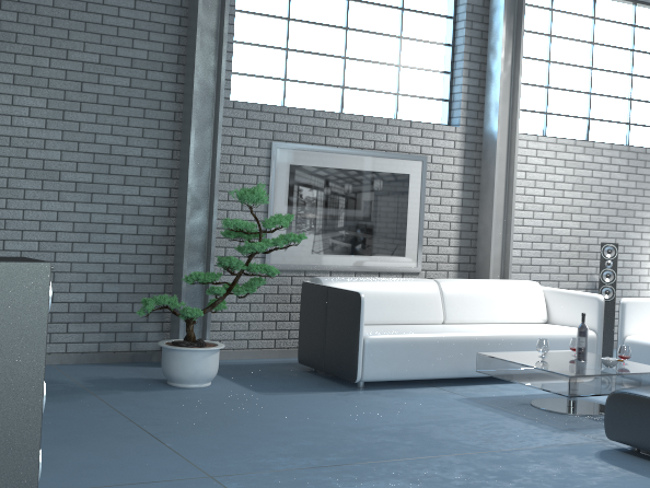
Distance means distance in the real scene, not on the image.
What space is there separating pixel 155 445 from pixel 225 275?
9.32ft

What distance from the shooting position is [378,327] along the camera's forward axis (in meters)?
7.03

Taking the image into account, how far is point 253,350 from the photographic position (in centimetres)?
768

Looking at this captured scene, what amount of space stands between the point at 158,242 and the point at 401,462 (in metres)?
3.18

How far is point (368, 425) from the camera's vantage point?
5530mm

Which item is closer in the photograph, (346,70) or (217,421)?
(217,421)

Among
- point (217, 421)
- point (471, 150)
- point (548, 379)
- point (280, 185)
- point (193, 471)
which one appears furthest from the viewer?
point (471, 150)

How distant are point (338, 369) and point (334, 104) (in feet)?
8.11

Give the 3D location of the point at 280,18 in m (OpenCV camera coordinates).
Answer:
(-0.36, -1.84, 7.83)

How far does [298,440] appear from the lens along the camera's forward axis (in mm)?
5078

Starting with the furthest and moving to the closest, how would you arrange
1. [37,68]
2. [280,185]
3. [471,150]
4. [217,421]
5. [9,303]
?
1. [471,150]
2. [280,185]
3. [37,68]
4. [217,421]
5. [9,303]

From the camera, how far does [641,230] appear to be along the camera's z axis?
381 inches

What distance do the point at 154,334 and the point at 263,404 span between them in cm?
164

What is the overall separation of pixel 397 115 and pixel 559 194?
1.85 meters

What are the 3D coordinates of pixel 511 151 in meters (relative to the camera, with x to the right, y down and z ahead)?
(1.64, -0.82, 8.51)

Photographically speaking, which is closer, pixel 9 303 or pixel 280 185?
pixel 9 303

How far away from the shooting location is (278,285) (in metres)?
7.77

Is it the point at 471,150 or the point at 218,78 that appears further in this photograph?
the point at 471,150

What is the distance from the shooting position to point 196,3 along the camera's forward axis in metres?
7.02

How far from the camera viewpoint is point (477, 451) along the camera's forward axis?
5048 millimetres

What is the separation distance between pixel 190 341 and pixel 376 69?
3.16m

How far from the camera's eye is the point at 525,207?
894cm

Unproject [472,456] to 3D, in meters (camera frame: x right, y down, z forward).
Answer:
(0.74, 1.07, 4.93)
